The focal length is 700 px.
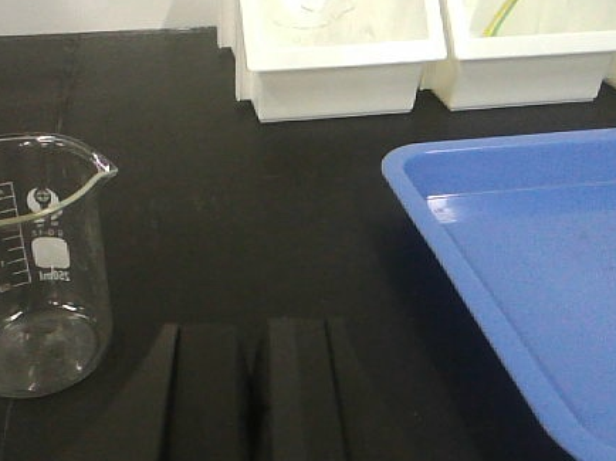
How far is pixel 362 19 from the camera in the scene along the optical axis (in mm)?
647

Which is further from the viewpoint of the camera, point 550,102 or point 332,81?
point 550,102

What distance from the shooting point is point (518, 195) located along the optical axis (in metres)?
0.47

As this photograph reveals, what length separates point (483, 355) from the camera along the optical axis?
346 mm

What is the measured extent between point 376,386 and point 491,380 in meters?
0.05

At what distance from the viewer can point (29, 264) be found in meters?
0.27

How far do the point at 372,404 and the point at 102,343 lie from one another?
0.25 meters

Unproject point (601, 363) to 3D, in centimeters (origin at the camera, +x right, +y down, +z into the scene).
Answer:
(13.6, 6.2, 34.4)

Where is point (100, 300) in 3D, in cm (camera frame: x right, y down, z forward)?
(-9.2, 3.1, 30.6)

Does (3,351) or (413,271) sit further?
(413,271)

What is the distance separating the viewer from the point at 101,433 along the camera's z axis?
0.267ft

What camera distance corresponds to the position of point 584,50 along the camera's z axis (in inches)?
21.85

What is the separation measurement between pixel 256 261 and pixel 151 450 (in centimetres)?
32.4

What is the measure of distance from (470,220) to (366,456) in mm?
376

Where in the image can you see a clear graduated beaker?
(12, 267)

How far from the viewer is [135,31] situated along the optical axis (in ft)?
2.45

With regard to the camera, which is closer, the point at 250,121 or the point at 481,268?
the point at 481,268

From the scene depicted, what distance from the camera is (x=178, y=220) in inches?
17.14
